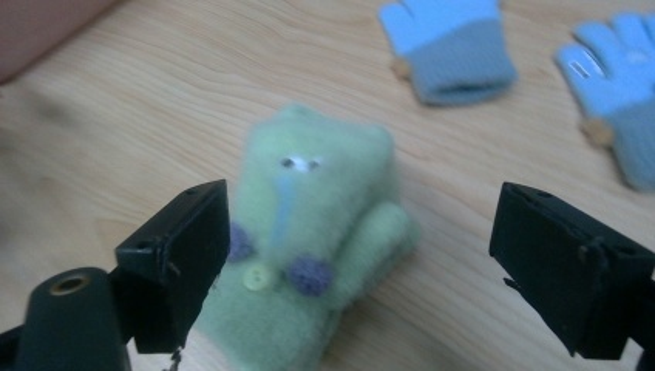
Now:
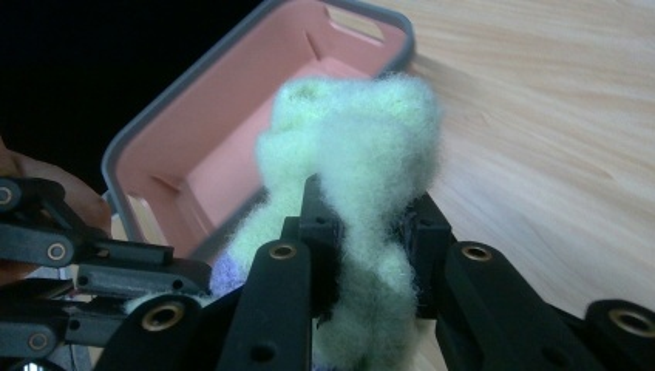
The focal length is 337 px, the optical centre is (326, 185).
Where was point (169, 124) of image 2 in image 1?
out of view
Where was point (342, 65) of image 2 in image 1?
out of view
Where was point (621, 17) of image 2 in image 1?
out of view
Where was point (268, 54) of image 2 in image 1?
out of view
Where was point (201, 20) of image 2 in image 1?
out of view
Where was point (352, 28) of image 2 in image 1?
out of view
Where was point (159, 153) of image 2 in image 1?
out of view
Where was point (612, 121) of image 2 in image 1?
out of view
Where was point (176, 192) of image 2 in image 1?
out of view
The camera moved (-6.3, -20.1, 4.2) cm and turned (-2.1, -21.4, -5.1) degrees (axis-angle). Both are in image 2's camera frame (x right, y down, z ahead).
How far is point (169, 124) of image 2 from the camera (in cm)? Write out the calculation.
Match in image 1: out of view, so can't triangulate
Depth ≈ 35.3 cm
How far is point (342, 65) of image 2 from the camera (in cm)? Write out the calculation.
Match in image 1: out of view, so can't triangulate
Depth ≈ 38.5 cm
